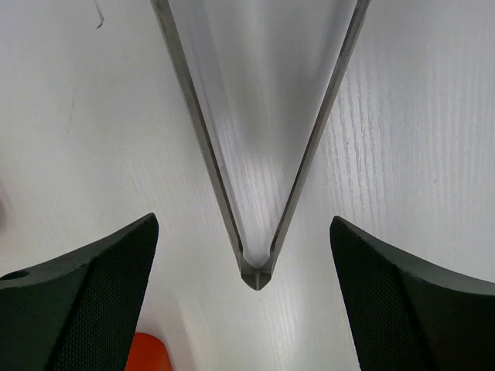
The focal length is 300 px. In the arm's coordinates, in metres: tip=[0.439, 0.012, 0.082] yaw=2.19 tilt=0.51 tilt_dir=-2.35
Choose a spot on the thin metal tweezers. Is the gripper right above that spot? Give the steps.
Thin metal tweezers: at (257, 277)
Spot straight below the gripper: (254, 174)
Gap right in the picture ≈ 0.004 m
Gap up in the picture ≈ -0.090 m
Picture right, in the arm's axes = (cos(yaw), sin(yaw)) = (cos(2.19), sin(2.19)) = (-0.580, 0.814)
Picture up, in the arm's axes = (-sin(yaw), cos(yaw)) = (-0.814, -0.580)
Move = gap right * picture right + gap up * picture up = 0.004 * (-0.580, 0.814) + (-0.090) * (-0.814, -0.580) = (0.071, 0.055) m
New position = tip + move = (0.439, 0.012) + (0.071, 0.055) = (0.510, 0.067) m
Distance to move = sqrt(0.071^2 + 0.055^2) = 0.090 m
Lined up (within 0.02 m)? 0.090 >= 0.02, so no
